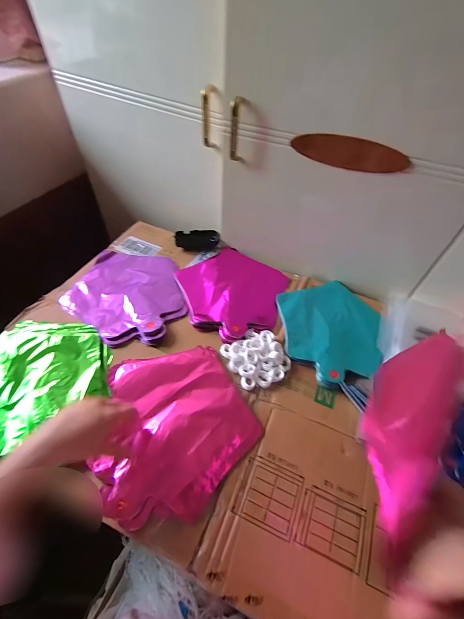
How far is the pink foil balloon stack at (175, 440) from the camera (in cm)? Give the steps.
Edges: (189, 349), (189, 521)
Physical span ≈ 27.4 cm
Span in pixels = 521 − 349 = 172 px
Focal length ≈ 290 px
Distance = focal length × physical span / span in pixels = 290 × 27.4 / 172 = 46.2 cm
